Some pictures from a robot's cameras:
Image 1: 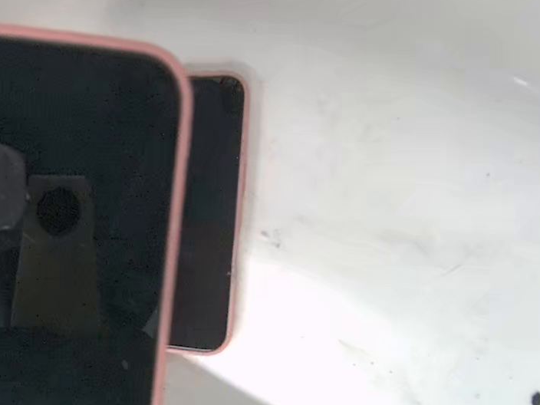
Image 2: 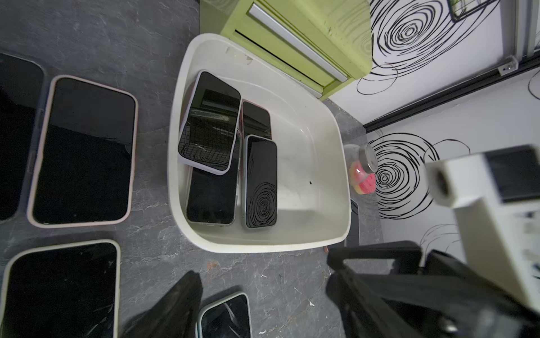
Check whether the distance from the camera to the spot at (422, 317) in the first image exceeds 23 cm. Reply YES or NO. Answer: YES.
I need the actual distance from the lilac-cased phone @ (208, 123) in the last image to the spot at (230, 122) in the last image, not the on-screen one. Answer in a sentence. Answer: The actual distance between the lilac-cased phone @ (208, 123) in the last image and the spot at (230, 122) in the last image is close to 3.7 cm.
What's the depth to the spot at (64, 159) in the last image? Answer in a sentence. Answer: The spot at (64, 159) in the last image appears at a camera distance of 19.0 cm.
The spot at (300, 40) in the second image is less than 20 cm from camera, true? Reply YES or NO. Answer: NO.
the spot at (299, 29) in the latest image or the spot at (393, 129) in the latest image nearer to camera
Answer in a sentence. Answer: Comparing the spot at (299, 29) in the latest image and the spot at (393, 129) in the latest image, the smaller distance from the camera belongs to the spot at (299, 29) in the latest image.
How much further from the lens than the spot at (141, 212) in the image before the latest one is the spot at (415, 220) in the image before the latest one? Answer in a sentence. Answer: Along the optical axis, the spot at (415, 220) in the image before the latest one is offset behind the spot at (141, 212) in the image before the latest one by 16.7 cm.
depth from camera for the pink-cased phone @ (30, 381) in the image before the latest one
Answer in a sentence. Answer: The pink-cased phone @ (30, 381) in the image before the latest one has a depth from the camera of 13.3 cm.
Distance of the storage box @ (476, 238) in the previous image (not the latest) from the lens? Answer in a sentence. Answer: The storage box @ (476, 238) in the previous image (not the latest) lies at roughly 31.1 cm from the camera.
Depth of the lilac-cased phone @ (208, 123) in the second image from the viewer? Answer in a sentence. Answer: Looking through the camera, the lilac-cased phone @ (208, 123) in the second image is about 27.9 cm away.
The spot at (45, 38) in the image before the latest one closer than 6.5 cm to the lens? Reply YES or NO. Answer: NO.
